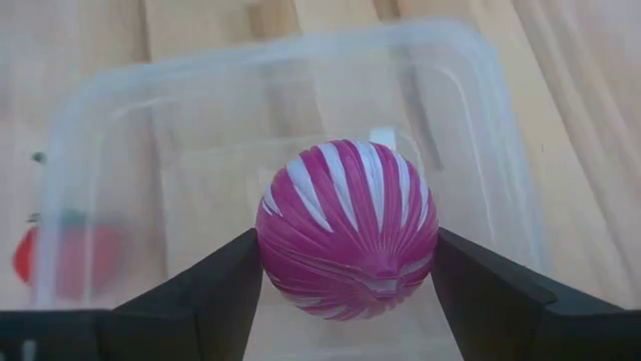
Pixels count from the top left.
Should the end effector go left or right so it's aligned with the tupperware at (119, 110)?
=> left
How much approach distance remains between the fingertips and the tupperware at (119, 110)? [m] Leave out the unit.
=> 0.092
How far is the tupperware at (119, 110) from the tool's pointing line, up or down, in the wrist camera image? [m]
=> up by 0.030
